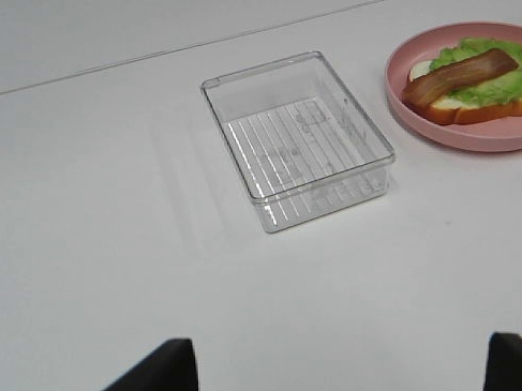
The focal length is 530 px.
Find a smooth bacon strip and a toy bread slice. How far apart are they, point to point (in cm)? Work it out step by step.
Smooth bacon strip: pixel (494, 63), depth ≈ 56.3 cm
Toy bread slice: pixel (446, 111), depth ≈ 54.2 cm
Gap across the image ≈ 7.8 cm
Depth gap = 56.3 − 54.2 = 2.1 cm
Distance = √(gap across the image² + depth gap²) = √(7.8² + 2.1²) = 8.1 cm
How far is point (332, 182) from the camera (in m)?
0.447
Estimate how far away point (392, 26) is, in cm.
69.2
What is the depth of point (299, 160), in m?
0.533
